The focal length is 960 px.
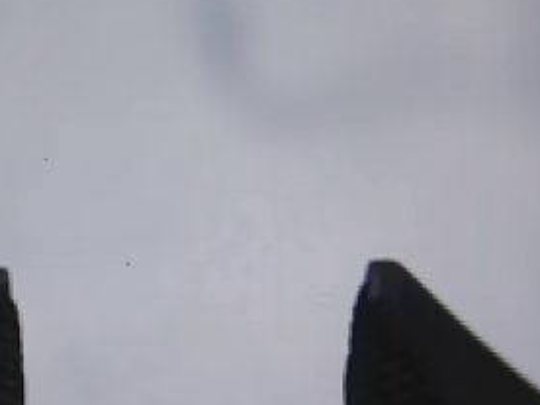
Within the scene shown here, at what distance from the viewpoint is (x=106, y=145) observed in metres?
0.34

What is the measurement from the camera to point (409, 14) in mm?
316

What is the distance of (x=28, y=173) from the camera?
0.34 metres

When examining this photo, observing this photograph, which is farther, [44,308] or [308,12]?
[44,308]

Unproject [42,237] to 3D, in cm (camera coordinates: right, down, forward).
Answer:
(-8.3, 1.3, 34.8)

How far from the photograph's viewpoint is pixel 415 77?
1.054ft

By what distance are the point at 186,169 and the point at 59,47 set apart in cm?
6.2

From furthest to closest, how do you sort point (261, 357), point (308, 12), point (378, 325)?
point (261, 357)
point (308, 12)
point (378, 325)

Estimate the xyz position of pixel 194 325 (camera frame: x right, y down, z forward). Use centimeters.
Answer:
(-2.7, 4.4, 35.0)

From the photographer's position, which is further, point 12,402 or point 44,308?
point 44,308

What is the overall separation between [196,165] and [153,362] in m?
0.07

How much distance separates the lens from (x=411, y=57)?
0.32 metres

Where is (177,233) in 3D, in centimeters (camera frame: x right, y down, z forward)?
(-3.3, 1.1, 34.3)

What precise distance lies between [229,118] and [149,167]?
3.4 cm

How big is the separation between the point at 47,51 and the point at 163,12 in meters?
0.04

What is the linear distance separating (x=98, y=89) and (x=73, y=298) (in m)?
0.08

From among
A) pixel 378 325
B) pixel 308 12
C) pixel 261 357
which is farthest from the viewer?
pixel 261 357

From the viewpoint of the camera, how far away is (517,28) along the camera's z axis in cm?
31.4

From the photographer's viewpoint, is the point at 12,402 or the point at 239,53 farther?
the point at 239,53

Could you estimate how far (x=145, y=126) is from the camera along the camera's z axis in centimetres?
33.4

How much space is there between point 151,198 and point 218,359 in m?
0.06

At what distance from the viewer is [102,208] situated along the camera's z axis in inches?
13.51

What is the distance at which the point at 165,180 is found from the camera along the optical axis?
0.34 metres
